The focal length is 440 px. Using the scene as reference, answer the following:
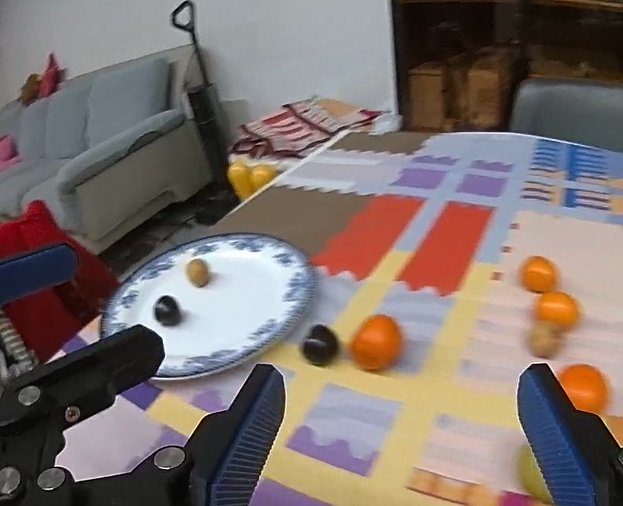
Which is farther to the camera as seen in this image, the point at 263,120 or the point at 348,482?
the point at 263,120

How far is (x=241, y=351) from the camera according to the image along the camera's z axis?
1.102ft

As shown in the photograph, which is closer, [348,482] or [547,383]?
[547,383]

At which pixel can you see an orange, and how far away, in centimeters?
(376, 341), 29.6 centimeters

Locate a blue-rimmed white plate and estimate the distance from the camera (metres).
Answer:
[280, 292], 0.405 metres

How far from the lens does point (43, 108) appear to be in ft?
9.233

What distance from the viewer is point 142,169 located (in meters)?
1.957

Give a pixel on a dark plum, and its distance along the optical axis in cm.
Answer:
(166, 310), 38.7 cm

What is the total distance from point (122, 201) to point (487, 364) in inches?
76.23

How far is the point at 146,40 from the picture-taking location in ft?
7.296

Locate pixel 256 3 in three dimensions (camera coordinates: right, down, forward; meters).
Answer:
(-0.300, -1.127, 1.774)

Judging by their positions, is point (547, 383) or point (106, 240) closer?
point (547, 383)

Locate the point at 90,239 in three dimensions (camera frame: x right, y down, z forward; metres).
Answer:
(-1.018, -0.060, 1.822)

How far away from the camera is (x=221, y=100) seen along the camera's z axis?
7.106 ft

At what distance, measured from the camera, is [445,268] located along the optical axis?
0.404 meters

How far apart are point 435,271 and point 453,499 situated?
23.1 cm

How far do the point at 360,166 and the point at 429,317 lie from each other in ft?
1.169

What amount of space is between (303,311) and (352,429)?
122 mm

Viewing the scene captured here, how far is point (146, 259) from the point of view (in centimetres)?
204.7

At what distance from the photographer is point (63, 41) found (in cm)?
266.0

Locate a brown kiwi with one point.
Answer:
[544, 338]

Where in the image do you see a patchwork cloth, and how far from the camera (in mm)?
[444, 481], 226 mm
